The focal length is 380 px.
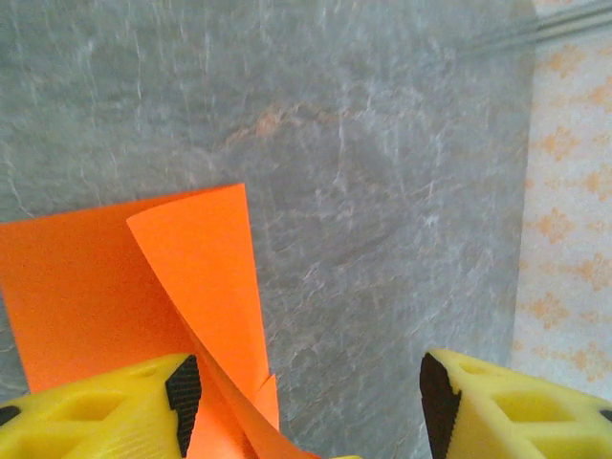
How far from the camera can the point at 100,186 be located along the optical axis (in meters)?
0.130

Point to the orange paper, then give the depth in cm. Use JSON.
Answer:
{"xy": [134, 287], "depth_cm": 13.8}

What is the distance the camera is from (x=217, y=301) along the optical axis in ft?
0.544

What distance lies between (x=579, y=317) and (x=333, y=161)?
584mm

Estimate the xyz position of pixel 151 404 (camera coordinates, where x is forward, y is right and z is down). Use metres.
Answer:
(0.072, -0.029, 0.034)

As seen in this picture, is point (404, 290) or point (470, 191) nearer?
point (404, 290)

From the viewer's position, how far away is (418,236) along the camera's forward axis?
1.041ft

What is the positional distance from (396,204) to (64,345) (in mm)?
229

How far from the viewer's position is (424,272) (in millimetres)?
330

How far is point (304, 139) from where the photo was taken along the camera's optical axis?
206mm

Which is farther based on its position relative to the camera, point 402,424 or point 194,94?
point 402,424

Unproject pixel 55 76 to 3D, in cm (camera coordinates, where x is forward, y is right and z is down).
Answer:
(11.8, -7.8, -4.9)

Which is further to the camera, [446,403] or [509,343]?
[509,343]

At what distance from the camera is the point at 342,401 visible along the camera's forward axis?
248 millimetres

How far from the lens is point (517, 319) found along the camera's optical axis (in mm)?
643

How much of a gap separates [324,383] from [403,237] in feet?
0.422

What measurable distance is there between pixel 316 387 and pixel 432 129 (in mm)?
234

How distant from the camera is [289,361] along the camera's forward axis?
0.679ft
